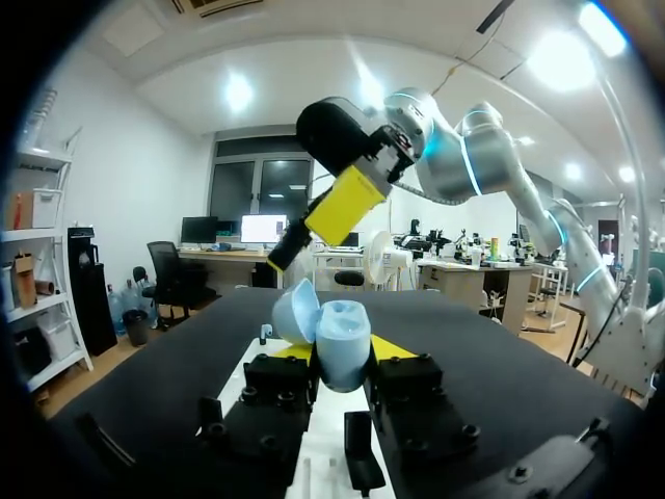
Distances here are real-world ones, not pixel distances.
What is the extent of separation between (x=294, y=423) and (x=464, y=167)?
0.329 metres

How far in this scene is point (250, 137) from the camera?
268.6 centimetres

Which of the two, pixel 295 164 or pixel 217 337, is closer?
pixel 217 337

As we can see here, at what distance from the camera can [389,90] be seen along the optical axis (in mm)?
1849

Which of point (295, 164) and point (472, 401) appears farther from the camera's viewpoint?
point (295, 164)

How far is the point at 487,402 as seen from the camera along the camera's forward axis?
0.523 ft

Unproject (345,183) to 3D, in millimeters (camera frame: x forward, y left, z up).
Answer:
(109, -2, 36)

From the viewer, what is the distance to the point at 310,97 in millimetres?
2012

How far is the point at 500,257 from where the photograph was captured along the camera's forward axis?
5.295ft

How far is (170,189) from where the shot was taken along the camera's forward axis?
2.046 metres

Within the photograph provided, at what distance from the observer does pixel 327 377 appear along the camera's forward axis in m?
0.093

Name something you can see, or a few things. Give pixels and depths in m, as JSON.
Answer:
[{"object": "case", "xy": [343, 352], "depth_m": 0.090}]

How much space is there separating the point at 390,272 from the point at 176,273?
1.750 m

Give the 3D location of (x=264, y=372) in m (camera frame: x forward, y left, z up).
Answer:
(0.071, 0.030, -0.045)

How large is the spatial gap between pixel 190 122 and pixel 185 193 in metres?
1.028

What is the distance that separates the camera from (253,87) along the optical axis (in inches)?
67.37

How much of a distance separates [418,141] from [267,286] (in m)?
2.132

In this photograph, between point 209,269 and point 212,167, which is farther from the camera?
point 212,167
